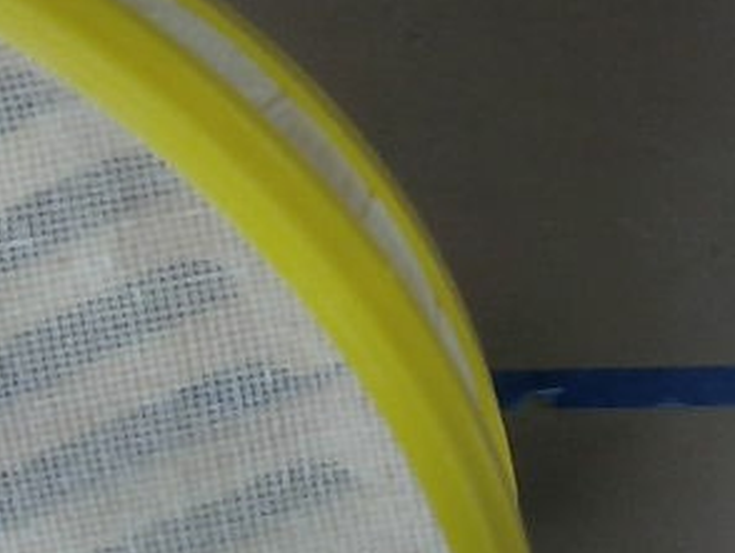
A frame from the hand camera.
The distance between the lens and point <606, 213> is 26.3cm.
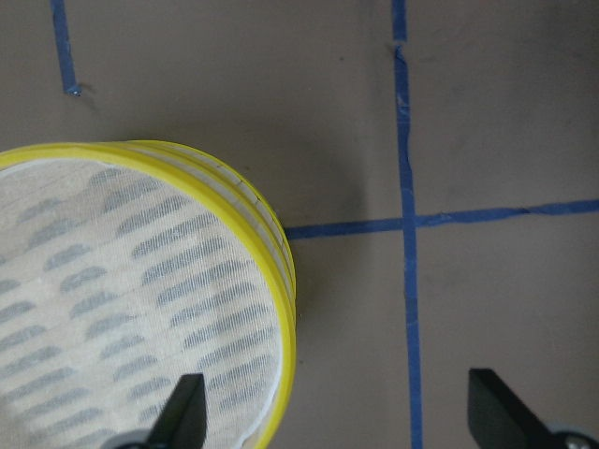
The distance between the lens and point <334, 331> is 35.4cm.
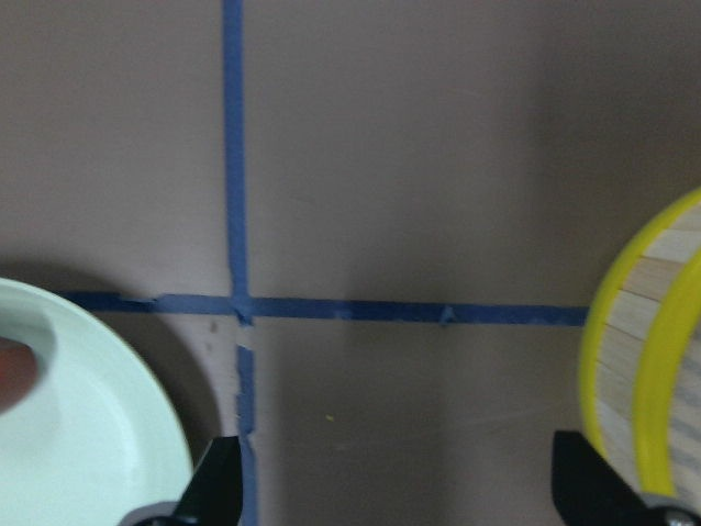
The distance between the lens and point <355, 484> is 27.0cm.
